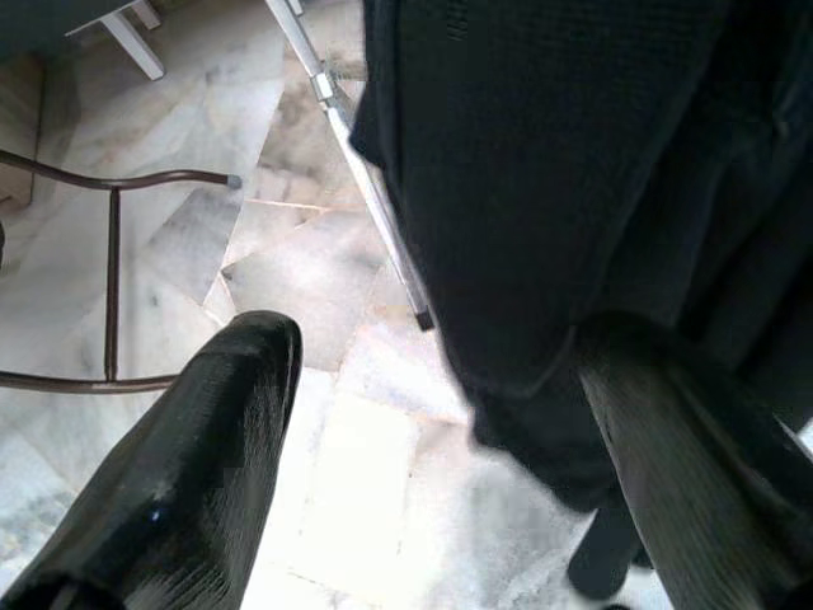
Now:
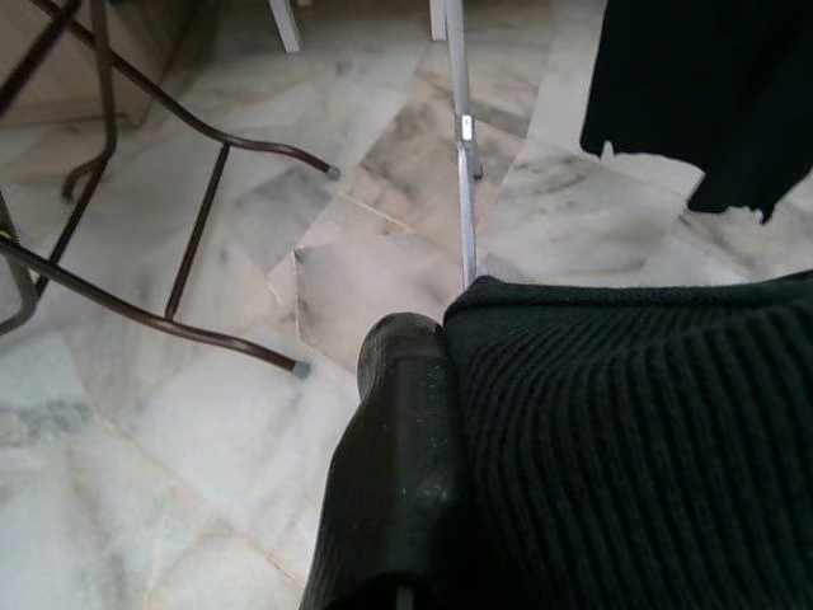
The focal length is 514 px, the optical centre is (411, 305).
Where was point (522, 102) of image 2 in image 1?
hidden
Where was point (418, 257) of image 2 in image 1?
[342, 233]
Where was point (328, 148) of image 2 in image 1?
[222, 159]
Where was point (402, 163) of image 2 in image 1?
[297, 148]
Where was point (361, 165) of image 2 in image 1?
[259, 165]
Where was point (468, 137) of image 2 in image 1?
[329, 94]
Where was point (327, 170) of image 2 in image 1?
[226, 182]
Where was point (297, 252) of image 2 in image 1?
[224, 270]
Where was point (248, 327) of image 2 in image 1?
hidden
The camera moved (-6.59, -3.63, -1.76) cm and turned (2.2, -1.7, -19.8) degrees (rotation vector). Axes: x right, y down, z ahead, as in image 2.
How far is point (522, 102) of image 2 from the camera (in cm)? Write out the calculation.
Same point in image 1: hidden, so can't triangulate
Depth by eye ≈ 116.3 cm
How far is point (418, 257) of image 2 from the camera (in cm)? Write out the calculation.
Same point in image 1: (342, 233)
Lens distortion: small
With the camera's turn undone = (342, 233) rotated by (-2.2, 1.7, 19.8) degrees = (382, 236)
Disparity in x = 382 - 418 = -36 px
Pixels from centre = 382 - 411 = -29 px
Depth = (focal length * move right - pixels from centre * move ahead) / disparity = (514 * (-6.59) - (-29) * (-1.76)) / (-36) = (-3387.26 - 51.04) / (-36) = -3438.3 / (-36) = 95.5 cm
